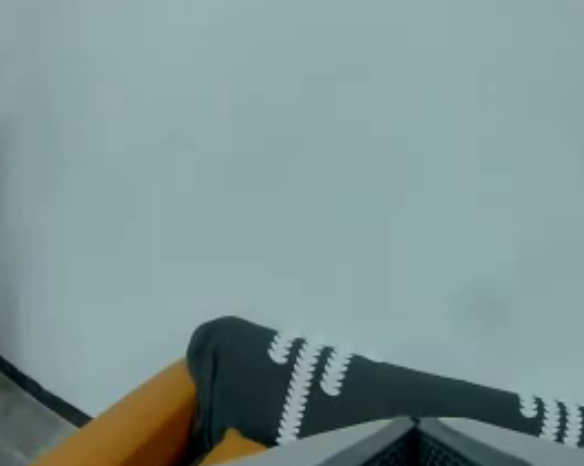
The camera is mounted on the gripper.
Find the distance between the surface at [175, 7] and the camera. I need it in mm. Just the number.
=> 829
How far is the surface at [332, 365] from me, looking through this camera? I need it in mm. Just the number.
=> 687
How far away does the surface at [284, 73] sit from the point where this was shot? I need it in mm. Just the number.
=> 744
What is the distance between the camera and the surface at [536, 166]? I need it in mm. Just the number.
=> 579
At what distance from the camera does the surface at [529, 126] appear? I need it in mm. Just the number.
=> 581
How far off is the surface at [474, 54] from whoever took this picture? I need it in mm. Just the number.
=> 617
